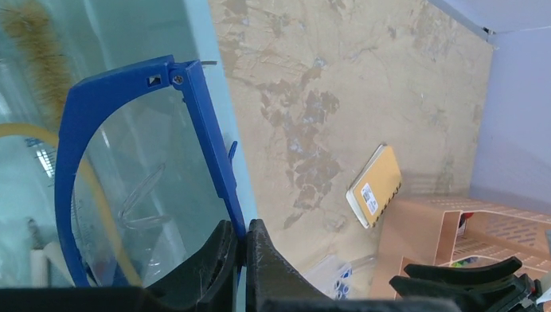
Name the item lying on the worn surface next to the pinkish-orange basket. A spiral-bound notebook
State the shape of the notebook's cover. Rectangular
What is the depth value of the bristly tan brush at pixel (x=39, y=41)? 21.2 centimeters
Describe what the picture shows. A dark gripper is at a blue-framed object over a pale blue bin of assorted items, with a yellow notebook and a pinkish-orange basket on a worn, stained surface to the right.
